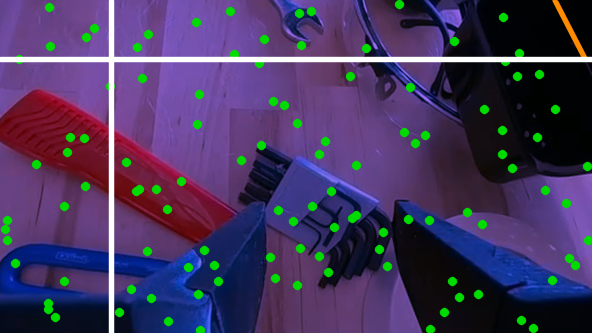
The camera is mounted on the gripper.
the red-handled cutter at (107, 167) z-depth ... 18.7 centimeters
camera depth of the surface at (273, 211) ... 19.9 centimeters
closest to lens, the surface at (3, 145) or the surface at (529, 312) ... the surface at (529, 312)
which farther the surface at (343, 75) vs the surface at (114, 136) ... the surface at (343, 75)
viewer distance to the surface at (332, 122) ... 23.6 centimeters
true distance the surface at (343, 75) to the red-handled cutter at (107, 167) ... 15.8 centimeters
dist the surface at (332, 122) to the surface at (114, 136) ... 12.9 centimeters
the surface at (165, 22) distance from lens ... 24.0 centimeters
